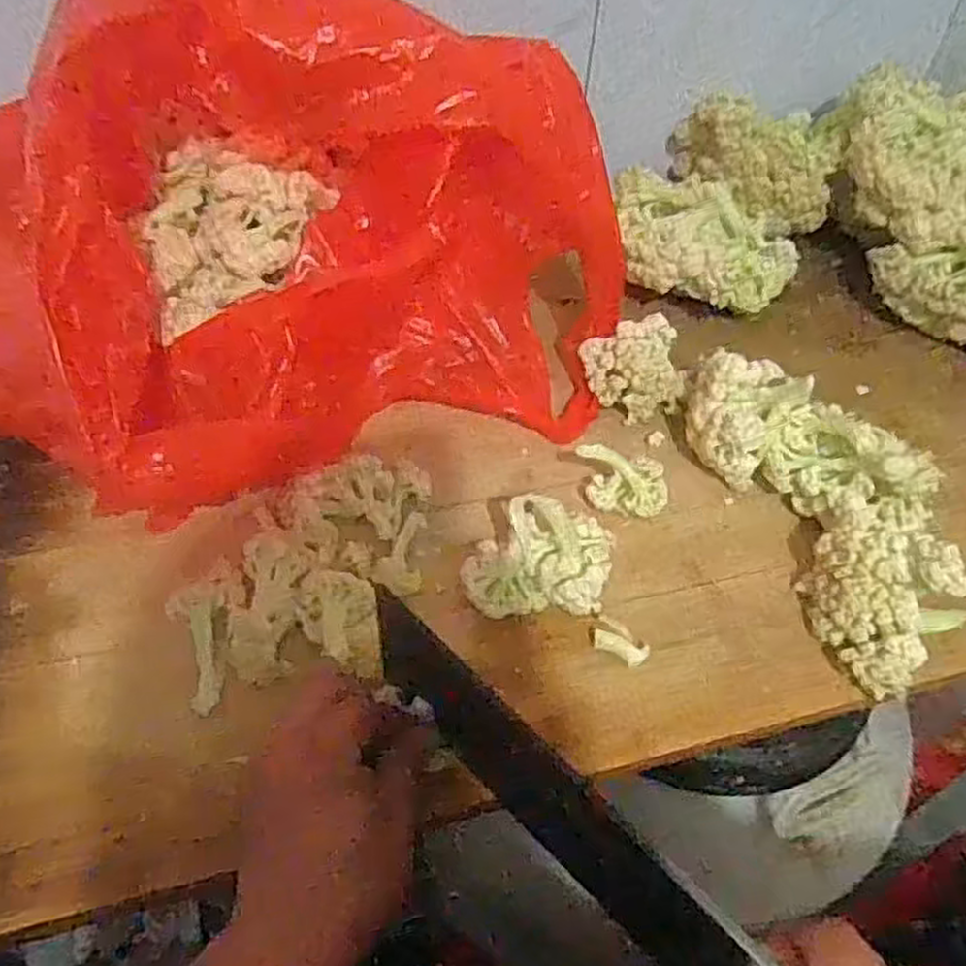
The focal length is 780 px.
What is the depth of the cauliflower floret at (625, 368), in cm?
61.6
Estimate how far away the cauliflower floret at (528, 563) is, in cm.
47.9
